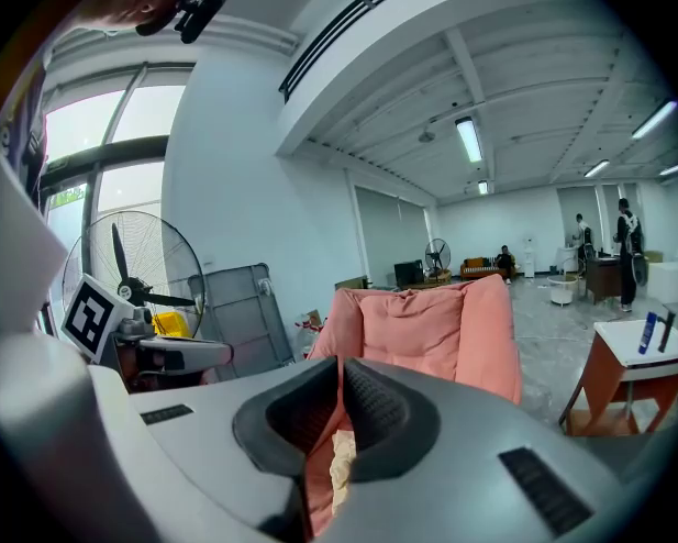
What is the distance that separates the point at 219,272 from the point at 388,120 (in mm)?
2587

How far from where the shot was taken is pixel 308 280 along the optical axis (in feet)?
6.434

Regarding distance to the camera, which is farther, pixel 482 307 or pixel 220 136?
pixel 220 136

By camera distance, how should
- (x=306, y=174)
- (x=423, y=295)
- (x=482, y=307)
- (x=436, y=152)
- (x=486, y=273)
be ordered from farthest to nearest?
(x=486, y=273) → (x=436, y=152) → (x=306, y=174) → (x=423, y=295) → (x=482, y=307)

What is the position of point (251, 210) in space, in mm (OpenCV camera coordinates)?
(-914, -636, 1561)

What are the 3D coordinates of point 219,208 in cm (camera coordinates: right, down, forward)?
(-116.0, -61.5, 135.7)

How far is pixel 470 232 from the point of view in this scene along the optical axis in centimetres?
428.8

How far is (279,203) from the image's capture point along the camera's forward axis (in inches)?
69.64

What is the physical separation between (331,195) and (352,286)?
1.361 meters

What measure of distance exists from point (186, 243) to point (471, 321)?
1.299 metres

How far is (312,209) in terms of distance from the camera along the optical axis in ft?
6.739

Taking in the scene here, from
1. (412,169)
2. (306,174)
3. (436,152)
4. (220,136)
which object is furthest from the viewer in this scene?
(412,169)

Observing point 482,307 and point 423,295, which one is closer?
point 482,307

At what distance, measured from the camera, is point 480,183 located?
2.894 metres

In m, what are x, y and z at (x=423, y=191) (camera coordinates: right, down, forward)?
(2.465, -2.331, 4.290)

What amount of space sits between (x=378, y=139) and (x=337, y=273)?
2.086 metres

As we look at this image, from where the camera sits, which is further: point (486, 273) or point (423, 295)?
point (486, 273)

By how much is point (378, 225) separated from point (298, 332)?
8.118 feet

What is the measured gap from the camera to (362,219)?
2856mm

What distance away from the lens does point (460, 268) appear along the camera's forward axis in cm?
488.5

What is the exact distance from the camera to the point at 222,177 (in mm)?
1360

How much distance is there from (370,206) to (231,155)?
2428mm

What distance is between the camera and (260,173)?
63.88 inches
